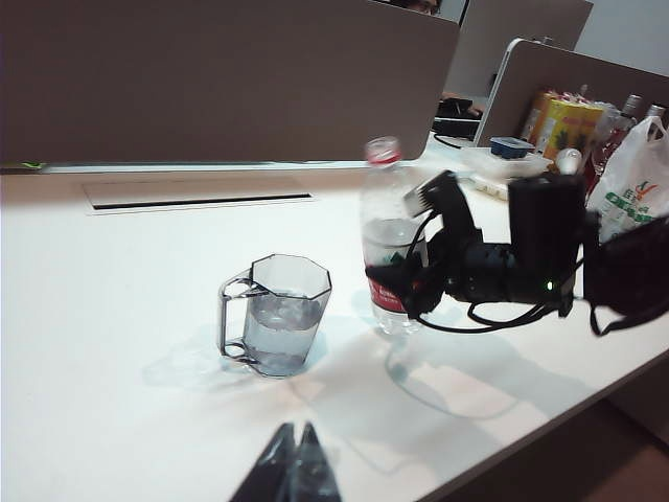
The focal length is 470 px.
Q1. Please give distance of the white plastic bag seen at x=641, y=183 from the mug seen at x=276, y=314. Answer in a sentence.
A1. It comes to 85 cm.

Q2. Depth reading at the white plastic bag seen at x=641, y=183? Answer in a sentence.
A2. It's about 95 cm away.

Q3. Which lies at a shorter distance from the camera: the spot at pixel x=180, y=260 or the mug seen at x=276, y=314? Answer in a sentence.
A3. That's the mug seen at x=276, y=314.

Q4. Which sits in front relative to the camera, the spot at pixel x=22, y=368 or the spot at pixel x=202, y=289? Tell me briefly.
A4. the spot at pixel x=22, y=368

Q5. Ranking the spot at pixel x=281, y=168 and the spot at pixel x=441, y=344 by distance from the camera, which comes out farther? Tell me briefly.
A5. Farther: the spot at pixel x=281, y=168

